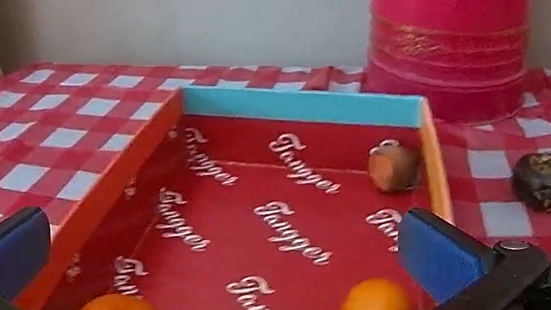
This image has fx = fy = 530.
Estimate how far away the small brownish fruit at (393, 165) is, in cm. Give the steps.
Real size ≈ 3.4 cm
Edge pixels: (393, 139), (393, 193)
Apparent size = 193 - 139 = 54 px
Depth = focal length · real size / apparent size = 530 · 3.4 / 54 = 33.4 cm
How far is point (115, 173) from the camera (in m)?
0.276
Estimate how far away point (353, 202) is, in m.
0.321
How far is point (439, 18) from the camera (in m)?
0.385
